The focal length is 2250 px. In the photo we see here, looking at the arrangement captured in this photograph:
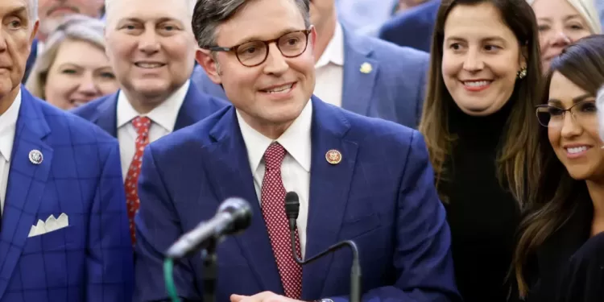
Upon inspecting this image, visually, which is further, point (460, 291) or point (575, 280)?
point (460, 291)

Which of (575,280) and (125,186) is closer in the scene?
(575,280)

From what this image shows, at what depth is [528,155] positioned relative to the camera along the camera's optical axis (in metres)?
8.42

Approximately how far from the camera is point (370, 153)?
739 cm

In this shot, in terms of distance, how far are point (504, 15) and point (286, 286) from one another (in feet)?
6.36

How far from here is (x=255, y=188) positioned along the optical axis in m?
7.40

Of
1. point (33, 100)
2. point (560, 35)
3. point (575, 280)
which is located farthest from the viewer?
point (560, 35)

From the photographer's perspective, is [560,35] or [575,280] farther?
[560,35]

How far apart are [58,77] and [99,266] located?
14.4 ft

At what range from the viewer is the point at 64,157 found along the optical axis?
7.75m

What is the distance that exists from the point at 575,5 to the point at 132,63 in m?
2.05

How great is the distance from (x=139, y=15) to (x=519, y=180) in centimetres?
192

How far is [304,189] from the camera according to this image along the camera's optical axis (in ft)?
24.2

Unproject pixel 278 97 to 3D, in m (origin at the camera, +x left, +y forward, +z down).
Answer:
(0.08, 7.30, -0.18)

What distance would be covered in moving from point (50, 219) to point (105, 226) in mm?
258

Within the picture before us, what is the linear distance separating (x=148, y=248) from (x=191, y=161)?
0.34 meters

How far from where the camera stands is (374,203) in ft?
23.9

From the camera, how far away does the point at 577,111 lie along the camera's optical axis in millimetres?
7609

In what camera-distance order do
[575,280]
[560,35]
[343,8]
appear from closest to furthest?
[575,280] → [560,35] → [343,8]

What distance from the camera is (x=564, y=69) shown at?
303 inches

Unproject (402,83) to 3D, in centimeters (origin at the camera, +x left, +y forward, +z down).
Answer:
(-45, 999, -30)

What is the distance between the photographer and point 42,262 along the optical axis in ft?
24.5

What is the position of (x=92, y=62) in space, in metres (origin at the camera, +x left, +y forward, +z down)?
(1.11, 11.85, -0.47)
